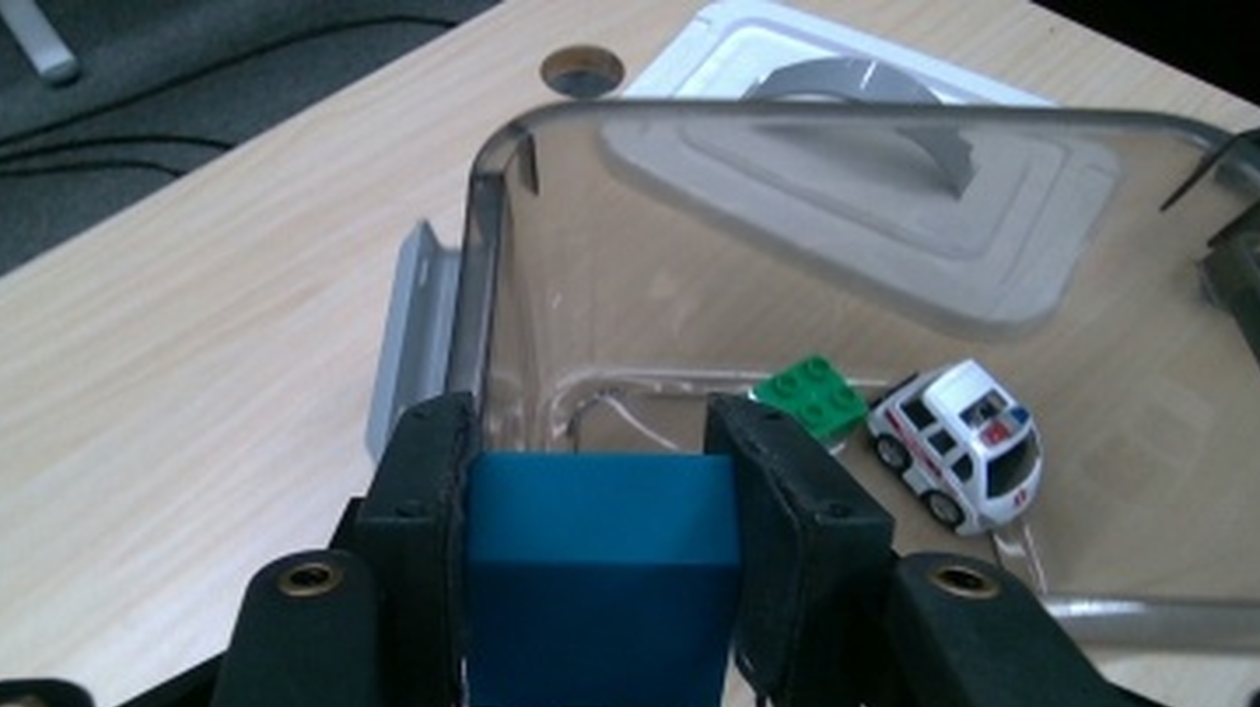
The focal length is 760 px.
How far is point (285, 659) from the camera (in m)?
0.062
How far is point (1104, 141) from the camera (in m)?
0.232
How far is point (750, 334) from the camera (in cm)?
33.2
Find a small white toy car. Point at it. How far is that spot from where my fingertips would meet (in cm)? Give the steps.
Where the fingertips would meet: pixel (592, 471), depth ≈ 11.4 cm
Small white toy car: pixel (953, 428), depth ≈ 27.7 cm
Ahead = object depth − fingertip depth = 27.7 − 11.4 = 16.3 cm
Right of the fingertips ≈ 14.7 cm
Down from the fingertips ≈ -0.5 cm
Total distance = √(ahead² + right² + down²) = √(16.3² + 14.7² + (-0.5)²) = 22.0 cm
